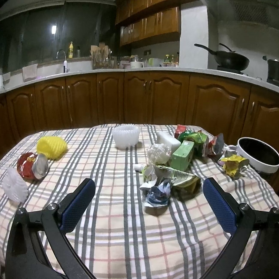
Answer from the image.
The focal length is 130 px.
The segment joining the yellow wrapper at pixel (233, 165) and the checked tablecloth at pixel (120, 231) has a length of 27 cm.
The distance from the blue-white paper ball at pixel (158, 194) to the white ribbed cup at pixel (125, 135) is 20 cm.
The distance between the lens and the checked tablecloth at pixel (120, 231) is 16 cm.
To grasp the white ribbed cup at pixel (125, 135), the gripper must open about 8 cm.
